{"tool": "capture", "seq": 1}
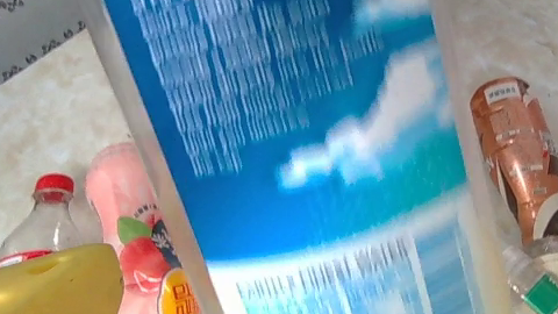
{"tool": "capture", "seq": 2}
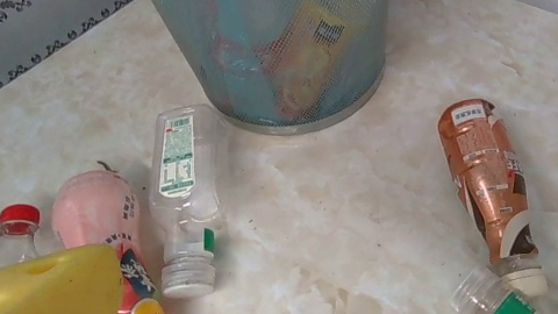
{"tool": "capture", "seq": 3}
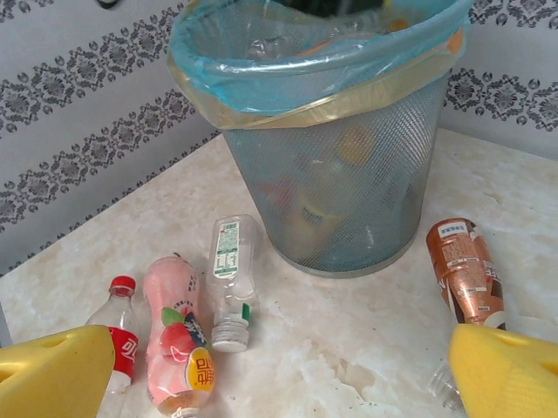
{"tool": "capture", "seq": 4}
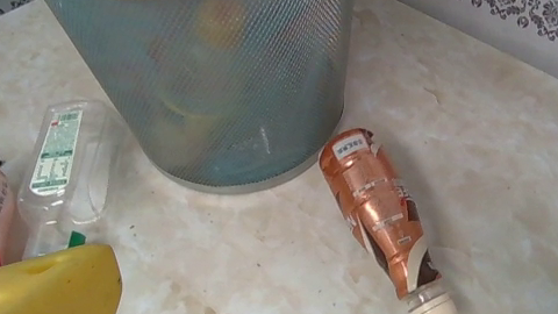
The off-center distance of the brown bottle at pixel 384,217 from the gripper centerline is 3.2 centimeters to the right.
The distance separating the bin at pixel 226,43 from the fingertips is 22.0 centimeters.
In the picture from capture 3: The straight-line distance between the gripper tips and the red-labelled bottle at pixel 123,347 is 34.4 centimeters.
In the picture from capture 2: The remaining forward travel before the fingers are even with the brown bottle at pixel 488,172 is 23.6 centimeters.
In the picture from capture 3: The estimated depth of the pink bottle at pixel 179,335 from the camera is 34.4 centimeters.
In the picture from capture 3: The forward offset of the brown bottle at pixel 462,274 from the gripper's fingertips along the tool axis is 20.9 centimeters.
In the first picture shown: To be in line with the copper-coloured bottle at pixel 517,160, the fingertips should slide 13.8 centimeters to the right.
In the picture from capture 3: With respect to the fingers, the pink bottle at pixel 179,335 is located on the left.
